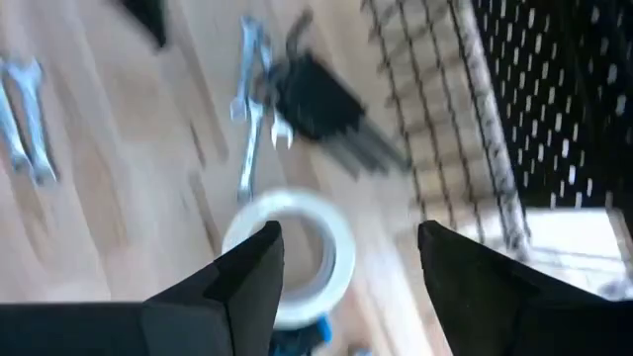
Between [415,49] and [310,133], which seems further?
[415,49]

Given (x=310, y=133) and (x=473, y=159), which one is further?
(x=473, y=159)

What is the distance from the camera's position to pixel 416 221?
0.35 metres

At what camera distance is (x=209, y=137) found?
0.997 ft

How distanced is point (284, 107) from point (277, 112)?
0.060 feet

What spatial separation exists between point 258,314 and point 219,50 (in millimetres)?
298

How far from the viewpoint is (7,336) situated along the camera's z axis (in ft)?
0.12

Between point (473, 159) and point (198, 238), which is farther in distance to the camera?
point (473, 159)

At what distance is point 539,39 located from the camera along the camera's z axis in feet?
1.00

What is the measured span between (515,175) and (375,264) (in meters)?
0.19

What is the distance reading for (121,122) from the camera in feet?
0.94

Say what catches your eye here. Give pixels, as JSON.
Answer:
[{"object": "white tape roll", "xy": [289, 256]}]

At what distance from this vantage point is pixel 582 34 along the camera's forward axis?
0.886 ft

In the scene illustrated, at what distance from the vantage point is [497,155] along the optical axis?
372 millimetres

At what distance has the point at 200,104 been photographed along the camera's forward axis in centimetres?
30.5

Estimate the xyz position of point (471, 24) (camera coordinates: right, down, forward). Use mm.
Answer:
(180, -188, 383)

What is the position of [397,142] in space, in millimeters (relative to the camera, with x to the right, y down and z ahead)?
(82, -40, 349)

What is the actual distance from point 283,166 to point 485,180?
0.761 ft
